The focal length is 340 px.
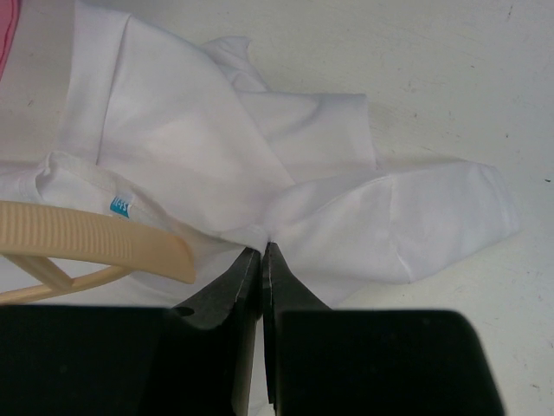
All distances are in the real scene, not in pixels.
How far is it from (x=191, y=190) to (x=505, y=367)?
299 millimetres

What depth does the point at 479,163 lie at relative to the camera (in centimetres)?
29.6

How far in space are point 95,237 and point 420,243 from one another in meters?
0.209

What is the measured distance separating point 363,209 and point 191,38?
224mm

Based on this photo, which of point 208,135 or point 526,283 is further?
point 526,283

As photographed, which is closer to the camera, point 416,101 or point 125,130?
point 125,130

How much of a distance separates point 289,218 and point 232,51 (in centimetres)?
18.3

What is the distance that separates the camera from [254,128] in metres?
0.259

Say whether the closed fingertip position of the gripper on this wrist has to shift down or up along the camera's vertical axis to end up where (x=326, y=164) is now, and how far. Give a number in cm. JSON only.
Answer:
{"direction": "up", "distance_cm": 5.5}

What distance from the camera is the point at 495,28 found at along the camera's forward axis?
304mm

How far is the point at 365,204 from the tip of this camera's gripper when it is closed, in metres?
0.093

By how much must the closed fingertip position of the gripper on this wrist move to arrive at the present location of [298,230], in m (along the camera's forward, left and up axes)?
(0.048, -0.018, 0.006)

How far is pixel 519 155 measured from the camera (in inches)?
11.67

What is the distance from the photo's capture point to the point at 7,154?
0.299 meters

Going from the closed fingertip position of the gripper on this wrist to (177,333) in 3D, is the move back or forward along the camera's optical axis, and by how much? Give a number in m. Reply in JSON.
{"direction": "back", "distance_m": 0.110}

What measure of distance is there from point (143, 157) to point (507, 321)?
13.07 inches

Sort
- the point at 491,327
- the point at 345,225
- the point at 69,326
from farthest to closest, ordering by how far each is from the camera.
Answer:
the point at 491,327, the point at 345,225, the point at 69,326

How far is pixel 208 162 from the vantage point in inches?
10.34

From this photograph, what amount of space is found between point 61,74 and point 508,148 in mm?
407

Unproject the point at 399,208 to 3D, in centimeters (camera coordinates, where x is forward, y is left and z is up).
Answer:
(23.6, -8.5, 0.3)

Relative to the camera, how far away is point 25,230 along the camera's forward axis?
0.107 m

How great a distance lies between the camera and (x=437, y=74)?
11.87 inches

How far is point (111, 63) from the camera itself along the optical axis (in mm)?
246

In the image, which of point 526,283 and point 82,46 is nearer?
point 82,46

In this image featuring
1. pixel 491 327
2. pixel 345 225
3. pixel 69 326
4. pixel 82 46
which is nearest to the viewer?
pixel 69 326

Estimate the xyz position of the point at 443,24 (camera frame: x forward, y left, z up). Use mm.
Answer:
(304, -151, 171)

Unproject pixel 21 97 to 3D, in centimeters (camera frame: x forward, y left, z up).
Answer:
(30.3, 23.1, 10.4)
